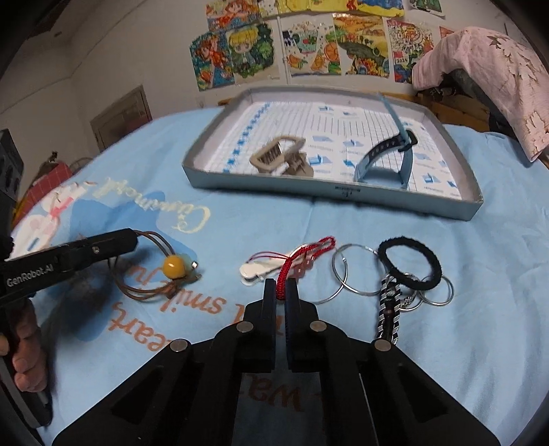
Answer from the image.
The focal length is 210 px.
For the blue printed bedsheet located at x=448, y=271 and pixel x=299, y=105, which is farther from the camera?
pixel x=299, y=105
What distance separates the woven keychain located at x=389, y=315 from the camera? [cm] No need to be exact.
about 10 centimeters
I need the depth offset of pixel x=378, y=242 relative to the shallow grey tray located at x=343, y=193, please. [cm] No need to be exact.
about -3 centimeters
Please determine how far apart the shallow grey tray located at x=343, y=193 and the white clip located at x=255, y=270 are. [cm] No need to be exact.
about 11 centimeters
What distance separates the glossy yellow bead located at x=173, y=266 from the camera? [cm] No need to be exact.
about 14 centimeters
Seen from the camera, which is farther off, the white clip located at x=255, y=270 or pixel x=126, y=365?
the white clip located at x=255, y=270
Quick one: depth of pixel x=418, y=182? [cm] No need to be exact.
about 21 centimeters
